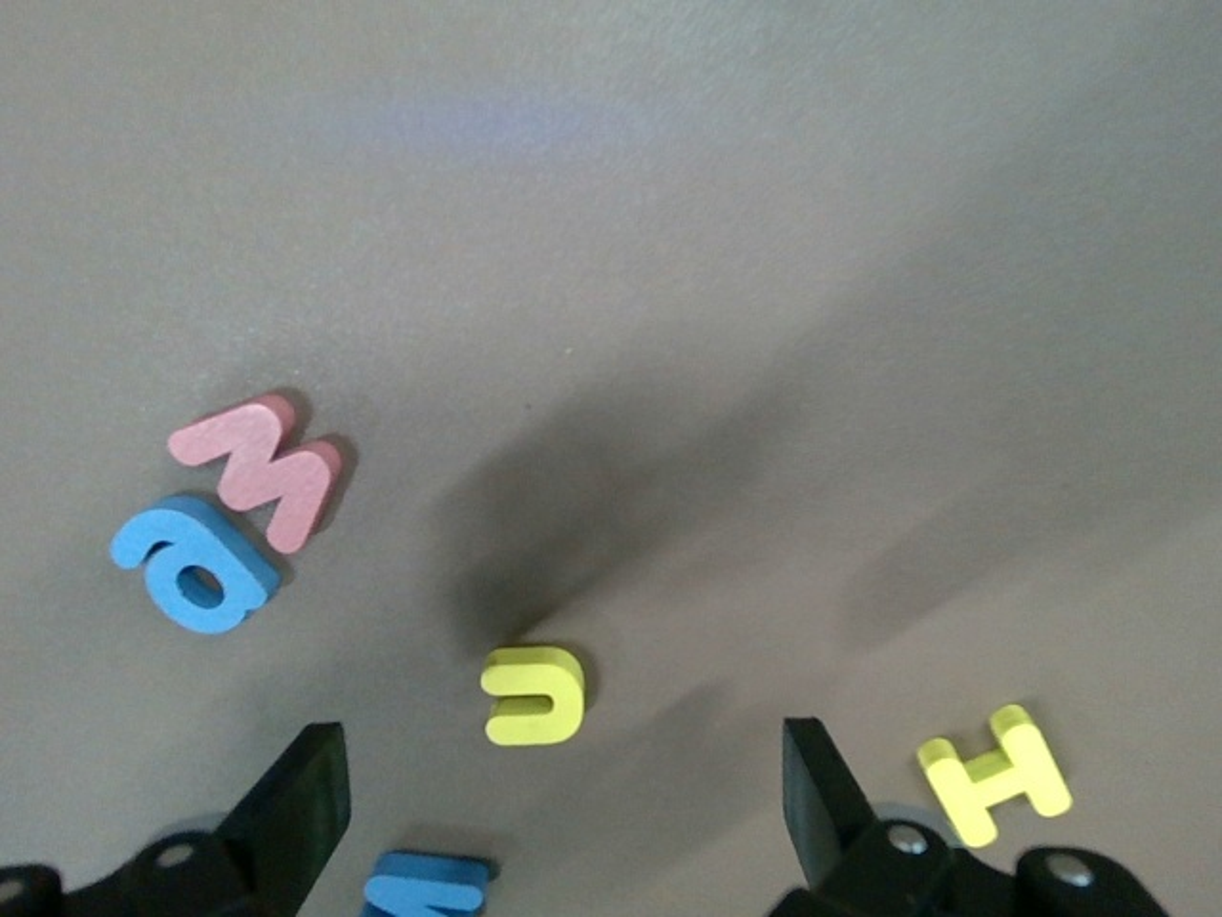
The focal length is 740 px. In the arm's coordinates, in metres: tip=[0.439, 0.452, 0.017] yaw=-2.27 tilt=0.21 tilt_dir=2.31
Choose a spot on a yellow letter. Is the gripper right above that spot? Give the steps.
Yellow letter: at (531, 694)
Going straight down, the gripper lands at: (571, 692)
Gap right in the picture: about -0.011 m
Gap up in the picture: about -0.005 m
Picture right, in the arm's axes = (cos(yaw), sin(yaw)) = (cos(-2.27), sin(-2.27)) = (-0.644, -0.765)
Picture up, in the arm's axes = (-sin(yaw), cos(yaw)) = (0.765, -0.644)
Move = gap right * picture right + gap up * picture up = -0.011 * (-0.644, -0.765) + (-0.005) * (0.765, -0.644) = (0.003, 0.012) m
Goal = tip + move = (0.439, 0.452) + (0.003, 0.012) = (0.442, 0.464) m
Length of the move = sqrt(0.003^2 + 0.012^2) = 0.012 m
Lined up (within 0.02 m)? 0.012 < 0.02, so yes
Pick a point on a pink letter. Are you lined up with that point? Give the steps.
Pink letter: at (258, 469)
Going straight down, the gripper lands at: (571, 692)
Gap right in the picture: about -0.066 m
Gap up in the picture: about 0.057 m
Picture right, in the arm's axes = (cos(yaw), sin(yaw)) = (cos(-2.27), sin(-2.27)) = (-0.644, -0.765)
Picture up, in the arm's axes = (-sin(yaw), cos(yaw)) = (0.765, -0.644)
Move = gap right * picture right + gap up * picture up = -0.066 * (-0.644, -0.765) + 0.057 * (0.765, -0.644) = (0.086, 0.014) m
Goal = tip + move = (0.439, 0.452) + (0.086, 0.014) = (0.525, 0.466) m
Length of the move = sqrt(0.086^2 + 0.014^2) = 0.087 m
Lined up (within 0.02 m)? 0.087 >= 0.02, so no
